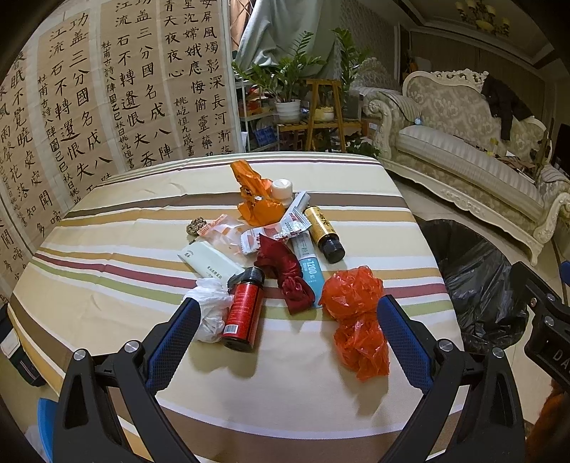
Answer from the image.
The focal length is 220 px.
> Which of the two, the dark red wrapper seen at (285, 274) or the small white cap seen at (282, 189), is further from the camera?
The small white cap.
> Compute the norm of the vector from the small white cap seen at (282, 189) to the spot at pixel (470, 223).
Around 1.589 meters.
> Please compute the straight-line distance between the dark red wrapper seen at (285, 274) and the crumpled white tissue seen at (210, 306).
Around 0.066 meters.
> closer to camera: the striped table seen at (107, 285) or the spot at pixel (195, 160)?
The striped table seen at (107, 285).
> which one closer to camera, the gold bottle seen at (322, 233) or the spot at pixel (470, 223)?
The gold bottle seen at (322, 233).
